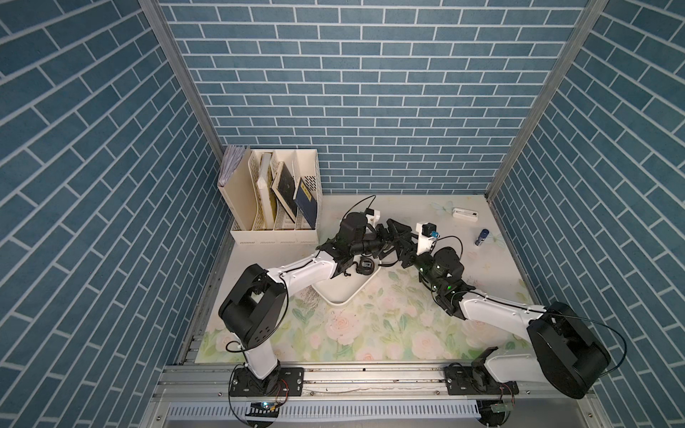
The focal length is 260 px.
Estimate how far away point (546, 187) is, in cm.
91.8
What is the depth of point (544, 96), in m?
0.89
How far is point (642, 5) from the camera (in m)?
0.62
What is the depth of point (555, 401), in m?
0.77
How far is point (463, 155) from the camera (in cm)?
111.0
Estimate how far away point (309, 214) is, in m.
1.06
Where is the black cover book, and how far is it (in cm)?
(283, 186), 101.3 cm
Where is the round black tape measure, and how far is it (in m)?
(365, 266), 0.958 m
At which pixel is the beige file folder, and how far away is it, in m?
(235, 182), 0.878 m
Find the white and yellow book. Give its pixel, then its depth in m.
(264, 183), 0.896 m
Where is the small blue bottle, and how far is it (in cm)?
(485, 233), 99.2 cm
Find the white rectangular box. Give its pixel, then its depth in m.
(472, 215), 1.139 m
